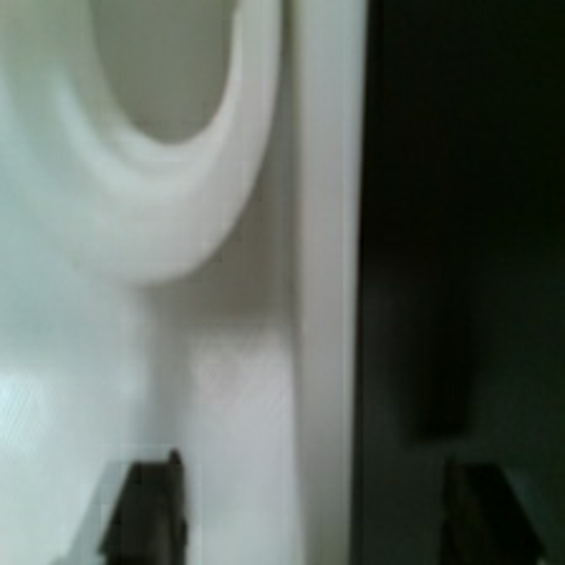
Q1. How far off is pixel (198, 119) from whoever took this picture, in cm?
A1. 7.5

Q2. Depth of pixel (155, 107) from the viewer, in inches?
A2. 2.9

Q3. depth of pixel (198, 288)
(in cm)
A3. 8.2

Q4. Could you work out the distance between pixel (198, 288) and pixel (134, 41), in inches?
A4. 1.1

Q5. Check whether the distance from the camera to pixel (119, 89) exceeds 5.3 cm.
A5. Yep

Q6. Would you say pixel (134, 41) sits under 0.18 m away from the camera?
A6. Yep

